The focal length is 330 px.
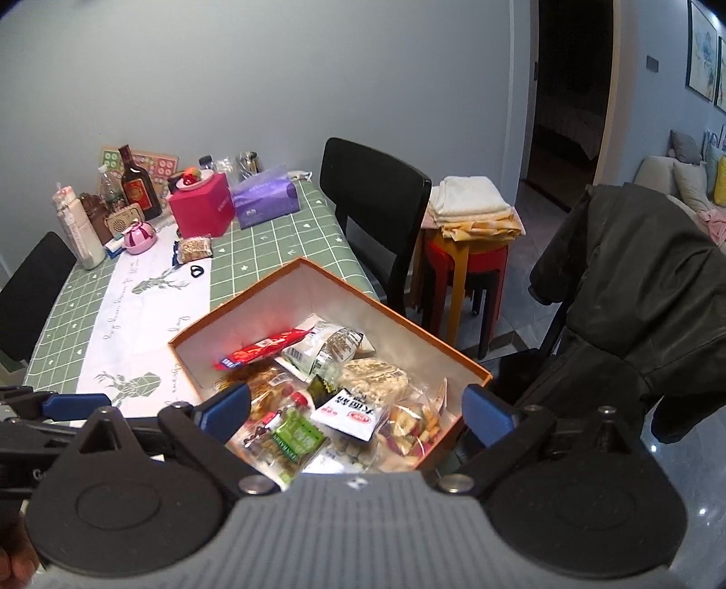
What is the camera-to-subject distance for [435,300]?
3.706 feet

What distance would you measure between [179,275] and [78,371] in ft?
0.99

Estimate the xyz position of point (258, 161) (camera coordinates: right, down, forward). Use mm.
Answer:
(-301, -438, 937)

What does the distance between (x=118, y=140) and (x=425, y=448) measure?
1.09 metres

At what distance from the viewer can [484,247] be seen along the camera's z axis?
0.96m

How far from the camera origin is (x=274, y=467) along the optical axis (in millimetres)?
339

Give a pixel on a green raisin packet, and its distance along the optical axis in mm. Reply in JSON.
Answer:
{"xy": [295, 435], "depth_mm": 353}

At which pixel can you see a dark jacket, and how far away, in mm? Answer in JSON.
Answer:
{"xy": [635, 290], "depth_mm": 401}

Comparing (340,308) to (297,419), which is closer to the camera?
(297,419)

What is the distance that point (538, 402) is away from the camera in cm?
54.0

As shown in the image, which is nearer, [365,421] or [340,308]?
[365,421]

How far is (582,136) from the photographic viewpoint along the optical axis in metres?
2.40

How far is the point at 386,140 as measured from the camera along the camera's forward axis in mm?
1032

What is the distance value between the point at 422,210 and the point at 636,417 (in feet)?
1.81

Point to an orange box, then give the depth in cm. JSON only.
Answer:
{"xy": [218, 317], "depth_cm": 40.2}

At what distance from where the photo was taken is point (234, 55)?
70.7cm

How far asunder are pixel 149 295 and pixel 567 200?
8.900 feet

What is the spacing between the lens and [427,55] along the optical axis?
0.86 meters

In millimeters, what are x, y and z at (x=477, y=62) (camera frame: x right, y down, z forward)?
(415, -846, 904)

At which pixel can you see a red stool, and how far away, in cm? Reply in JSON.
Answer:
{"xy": [472, 267], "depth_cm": 100.9}

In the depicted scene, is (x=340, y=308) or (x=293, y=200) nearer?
(x=340, y=308)

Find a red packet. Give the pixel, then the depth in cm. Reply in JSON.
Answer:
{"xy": [266, 350], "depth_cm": 42.4}
